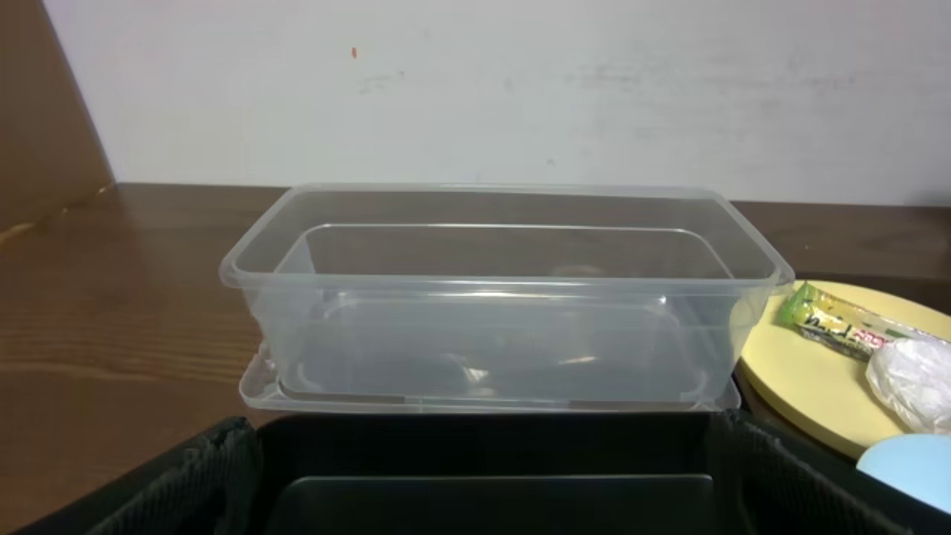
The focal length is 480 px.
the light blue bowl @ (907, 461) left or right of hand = right
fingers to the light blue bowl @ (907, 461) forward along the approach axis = 9 centimetres
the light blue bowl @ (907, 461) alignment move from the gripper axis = right 20 centimetres and down 11 centimetres
